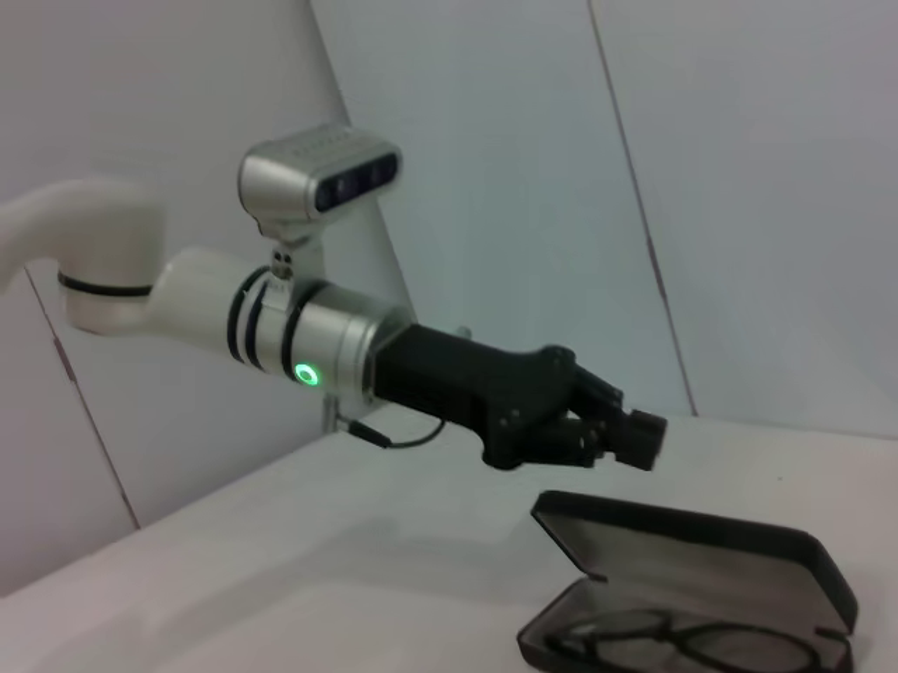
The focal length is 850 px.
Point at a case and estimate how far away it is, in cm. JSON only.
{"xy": [703, 567], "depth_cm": 42.3}
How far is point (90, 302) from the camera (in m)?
0.499
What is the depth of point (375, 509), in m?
0.750
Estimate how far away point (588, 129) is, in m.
0.730
